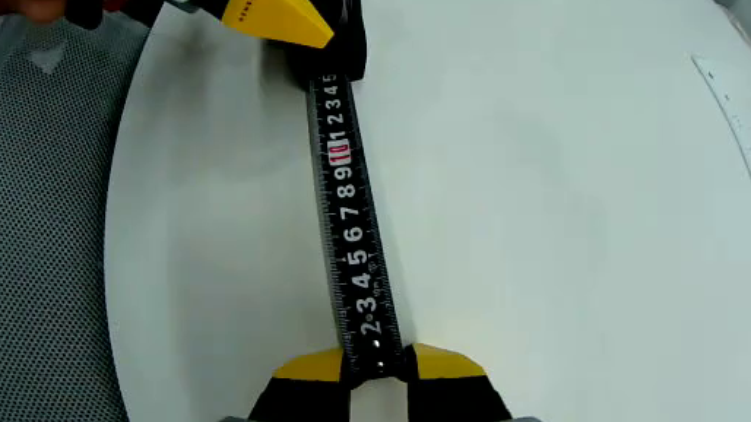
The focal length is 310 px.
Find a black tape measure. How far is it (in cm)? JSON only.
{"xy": [358, 282], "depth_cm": 11.9}
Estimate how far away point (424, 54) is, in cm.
17.5
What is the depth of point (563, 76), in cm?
16.9
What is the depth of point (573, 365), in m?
0.117
